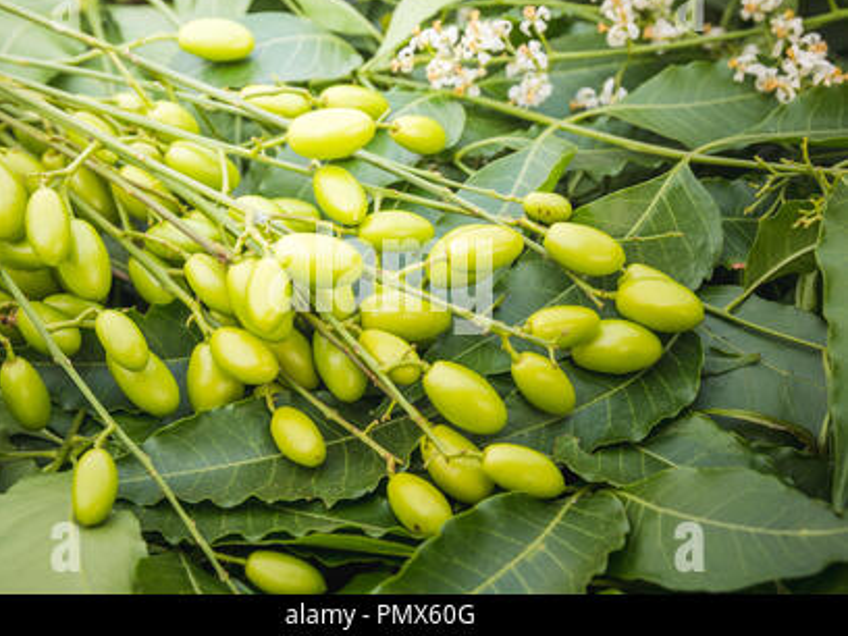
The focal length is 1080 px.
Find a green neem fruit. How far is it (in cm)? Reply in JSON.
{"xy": [618, 348], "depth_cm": 19.7}
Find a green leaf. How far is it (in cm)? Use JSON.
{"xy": [516, 547], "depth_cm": 17.8}
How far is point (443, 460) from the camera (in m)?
0.19
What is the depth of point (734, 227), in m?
0.23
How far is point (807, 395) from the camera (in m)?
0.20
